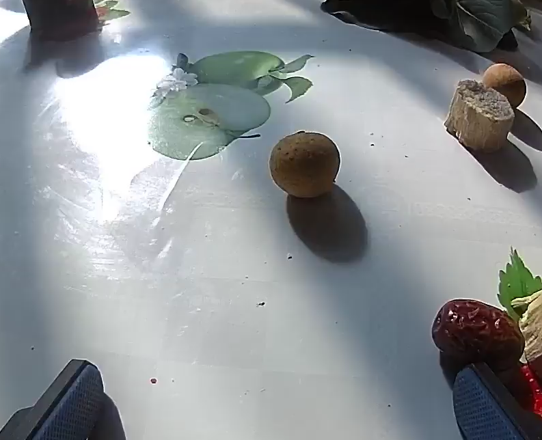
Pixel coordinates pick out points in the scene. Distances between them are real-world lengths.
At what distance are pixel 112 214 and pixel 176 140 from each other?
0.04 meters

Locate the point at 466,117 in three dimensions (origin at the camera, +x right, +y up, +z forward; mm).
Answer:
(83, 45, 163)

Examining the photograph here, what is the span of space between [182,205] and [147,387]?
0.07 m

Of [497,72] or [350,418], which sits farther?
[497,72]

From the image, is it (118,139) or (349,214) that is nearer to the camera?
(349,214)

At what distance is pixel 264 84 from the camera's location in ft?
0.66

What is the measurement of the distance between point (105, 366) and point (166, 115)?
11.8 cm

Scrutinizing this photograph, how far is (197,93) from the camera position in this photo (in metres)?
0.20

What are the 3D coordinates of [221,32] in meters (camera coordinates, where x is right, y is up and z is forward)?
(-0.030, 0.116, 0.241)

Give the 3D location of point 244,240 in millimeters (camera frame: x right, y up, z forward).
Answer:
(-9, -7, 141)

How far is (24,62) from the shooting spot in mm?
239

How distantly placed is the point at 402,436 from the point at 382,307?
40mm

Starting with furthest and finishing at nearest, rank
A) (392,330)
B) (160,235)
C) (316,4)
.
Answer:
(316,4) → (160,235) → (392,330)

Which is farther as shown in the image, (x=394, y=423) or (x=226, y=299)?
(x=226, y=299)

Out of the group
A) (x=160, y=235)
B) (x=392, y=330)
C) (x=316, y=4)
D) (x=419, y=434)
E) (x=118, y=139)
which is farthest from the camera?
(x=316, y=4)

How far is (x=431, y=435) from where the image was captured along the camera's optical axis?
3.86 inches

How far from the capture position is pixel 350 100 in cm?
19.2

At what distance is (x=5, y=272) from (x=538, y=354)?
18.3cm

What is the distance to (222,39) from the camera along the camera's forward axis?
23.5 centimetres

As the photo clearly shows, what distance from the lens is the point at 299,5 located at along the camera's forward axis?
0.27m

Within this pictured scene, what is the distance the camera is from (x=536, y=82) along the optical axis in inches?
8.57

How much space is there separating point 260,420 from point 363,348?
36 millimetres

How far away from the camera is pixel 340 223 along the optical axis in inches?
5.70
